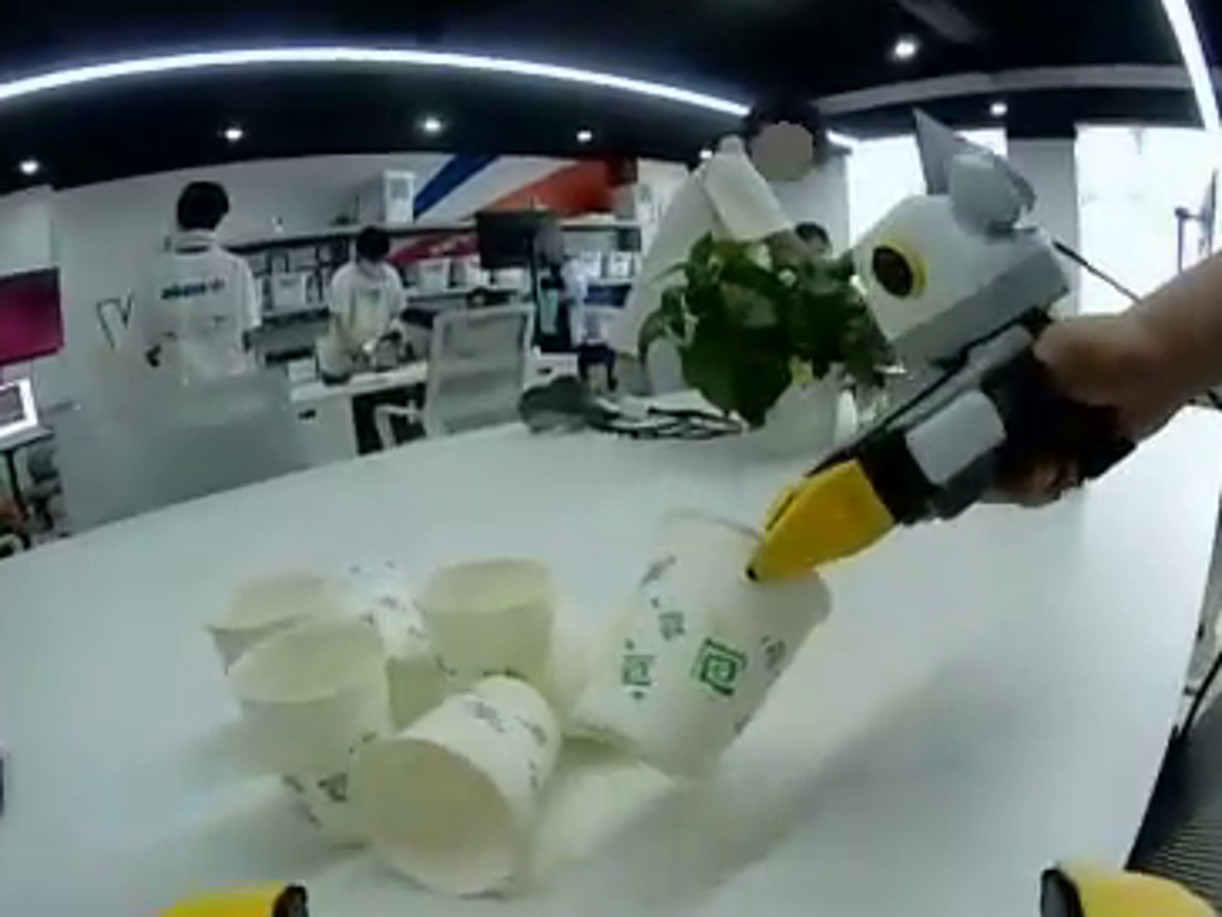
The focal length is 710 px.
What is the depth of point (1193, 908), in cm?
7.6
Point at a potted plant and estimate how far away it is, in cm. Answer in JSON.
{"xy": [760, 324], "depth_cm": 82.4}
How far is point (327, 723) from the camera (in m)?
0.250
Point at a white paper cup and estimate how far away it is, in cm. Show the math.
Position in the image: (491, 609)
Opposite edges: (428, 623), (552, 623)
Span in pixels = 552 − 428 = 124 px
Physical span ≈ 5.9 cm
Depth = focal length × physical span ÷ span in pixels = 710 × 5.9 ÷ 124 = 33.8 cm
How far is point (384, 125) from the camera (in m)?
4.362
